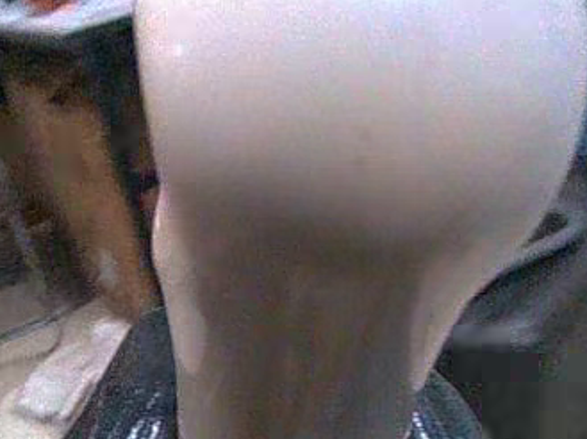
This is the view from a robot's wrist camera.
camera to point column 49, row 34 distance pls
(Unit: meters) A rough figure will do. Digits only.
0.86
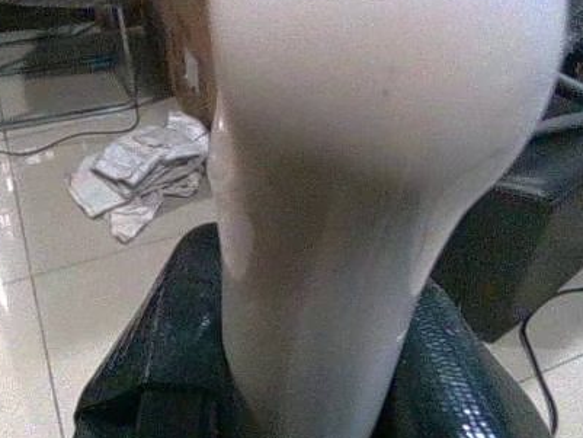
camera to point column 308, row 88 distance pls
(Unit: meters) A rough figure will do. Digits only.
0.06
